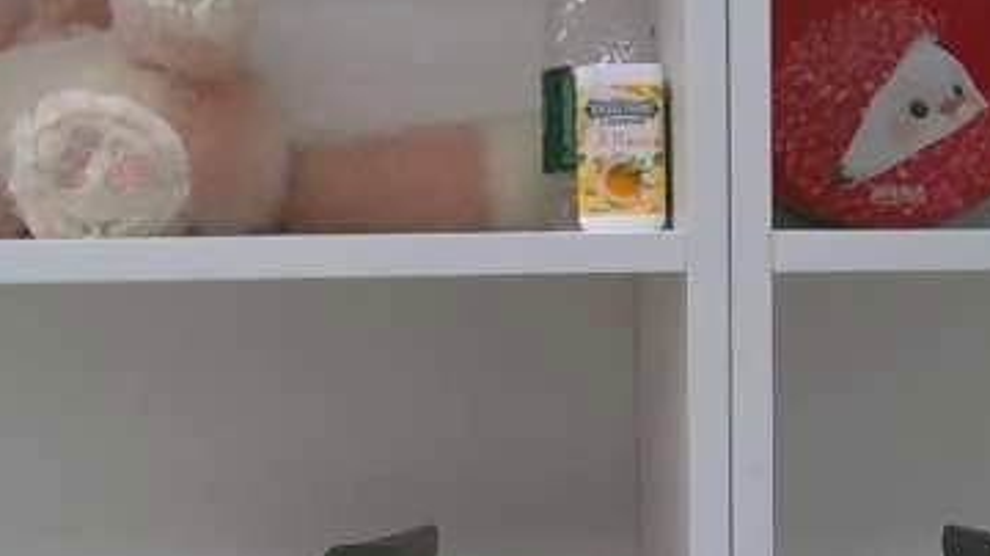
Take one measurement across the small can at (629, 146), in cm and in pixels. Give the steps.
Actual span ≈ 4.0 cm
Edge pixels: (579, 148), (665, 146)
Span in pixels = √((665 - 579)² + (148 - 146)²) = 86 px
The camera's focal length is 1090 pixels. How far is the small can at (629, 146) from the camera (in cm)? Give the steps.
Distance = focal length × actual span / span in pixels = 1090 × 4.0 / 86 = 50.7 cm
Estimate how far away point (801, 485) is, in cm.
73.3
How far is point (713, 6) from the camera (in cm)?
46.9
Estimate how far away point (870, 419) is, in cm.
73.5
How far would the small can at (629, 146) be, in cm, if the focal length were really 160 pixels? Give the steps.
Distance = focal length × actual span / span in pixels = 160 × 4.0 / 86 = 7.4 cm
